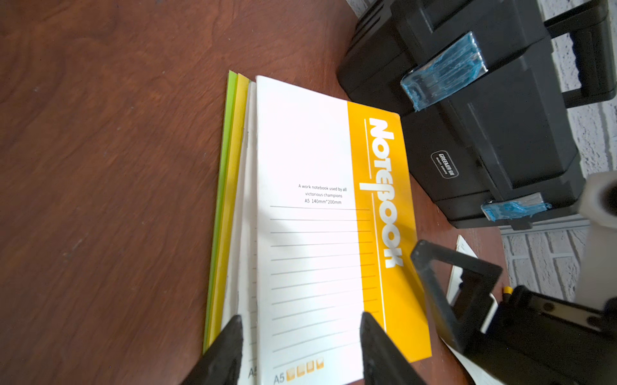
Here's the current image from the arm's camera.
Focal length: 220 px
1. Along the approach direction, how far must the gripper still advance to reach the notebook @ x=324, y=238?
8.0 cm
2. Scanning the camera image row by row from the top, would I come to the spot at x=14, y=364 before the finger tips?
no
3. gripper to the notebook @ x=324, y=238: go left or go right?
right
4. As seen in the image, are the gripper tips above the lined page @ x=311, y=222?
no
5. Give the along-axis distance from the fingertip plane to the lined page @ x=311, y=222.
8.3 cm
